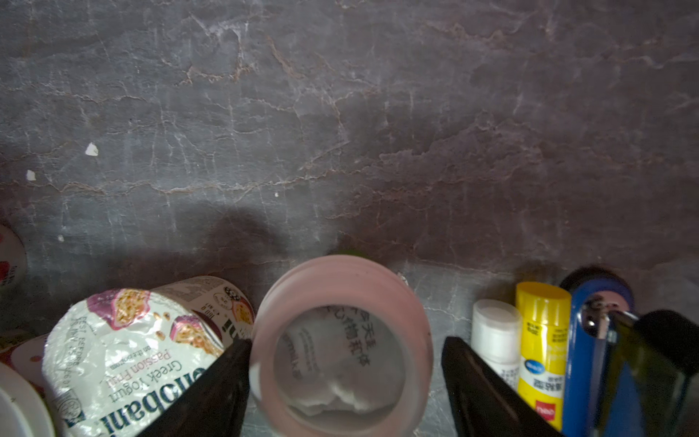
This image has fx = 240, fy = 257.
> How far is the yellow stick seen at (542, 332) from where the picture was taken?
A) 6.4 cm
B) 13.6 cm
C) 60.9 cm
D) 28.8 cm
B
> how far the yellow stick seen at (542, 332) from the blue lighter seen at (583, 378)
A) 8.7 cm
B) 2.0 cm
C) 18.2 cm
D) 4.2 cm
D
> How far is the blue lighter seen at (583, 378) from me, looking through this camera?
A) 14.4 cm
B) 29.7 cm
A
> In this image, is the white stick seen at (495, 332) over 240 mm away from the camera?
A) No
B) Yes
A
